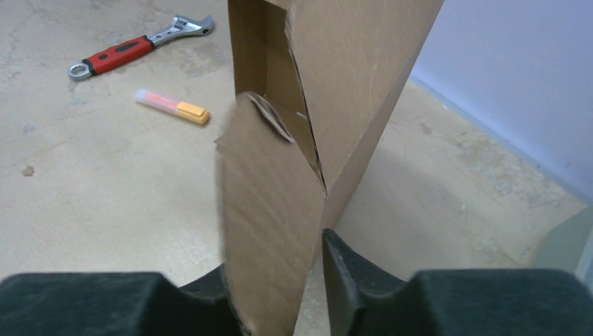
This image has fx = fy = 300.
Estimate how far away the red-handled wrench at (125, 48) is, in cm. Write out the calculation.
Actual size ≈ 25.2 cm
Edges: (68, 70), (211, 17)
Apparent size = √((211 - 68)² + (70 - 17)²) = 153 px
Depth = focal length · actual size / apparent size = 300 · 25.2 / 153 = 49.4 cm
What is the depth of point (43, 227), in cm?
35.0
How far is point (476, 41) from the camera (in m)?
0.459
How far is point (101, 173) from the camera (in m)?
0.391
